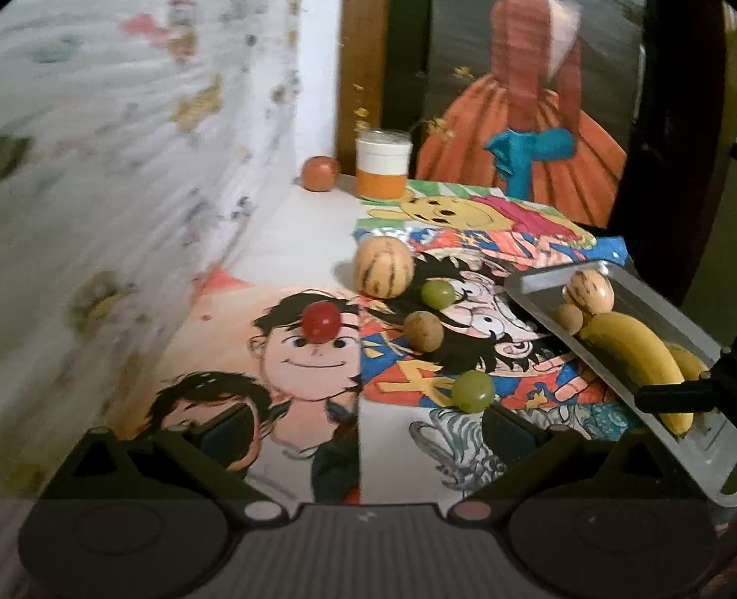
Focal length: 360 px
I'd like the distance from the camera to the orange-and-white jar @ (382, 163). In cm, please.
51.3 centimetres
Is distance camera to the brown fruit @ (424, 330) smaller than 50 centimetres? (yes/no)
yes
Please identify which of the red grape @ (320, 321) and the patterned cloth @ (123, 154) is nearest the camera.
the patterned cloth
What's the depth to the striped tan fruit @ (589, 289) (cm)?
26.9 centimetres
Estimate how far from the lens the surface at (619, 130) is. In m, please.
0.728 metres
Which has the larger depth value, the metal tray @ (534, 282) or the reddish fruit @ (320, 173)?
the reddish fruit
